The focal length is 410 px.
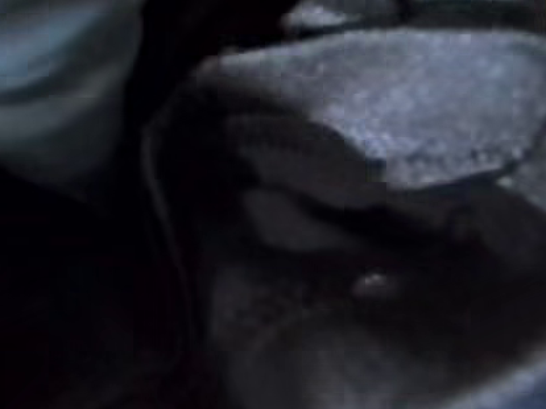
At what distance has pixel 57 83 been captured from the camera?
5.9 cm

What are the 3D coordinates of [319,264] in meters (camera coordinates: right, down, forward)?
(0.007, 0.009, 0.069)

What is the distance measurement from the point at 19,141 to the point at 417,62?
0.220 ft

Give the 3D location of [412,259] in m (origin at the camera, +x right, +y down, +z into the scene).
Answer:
(0.021, 0.008, 0.072)

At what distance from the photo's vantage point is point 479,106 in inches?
3.00

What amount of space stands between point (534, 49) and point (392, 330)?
0.161 ft

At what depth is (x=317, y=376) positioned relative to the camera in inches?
2.34

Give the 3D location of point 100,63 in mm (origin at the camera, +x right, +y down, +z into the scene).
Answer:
(-27, -22, 61)

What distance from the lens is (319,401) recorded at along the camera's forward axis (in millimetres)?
58

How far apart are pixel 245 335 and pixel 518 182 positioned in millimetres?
52

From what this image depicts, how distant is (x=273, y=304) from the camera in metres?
0.065

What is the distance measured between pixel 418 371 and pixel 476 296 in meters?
0.016

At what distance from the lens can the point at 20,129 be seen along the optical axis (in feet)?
0.202

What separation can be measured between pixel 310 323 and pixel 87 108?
1.91 inches

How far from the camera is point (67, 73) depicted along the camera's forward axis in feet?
0.193

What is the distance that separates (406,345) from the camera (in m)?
0.061

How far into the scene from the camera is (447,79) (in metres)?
0.074
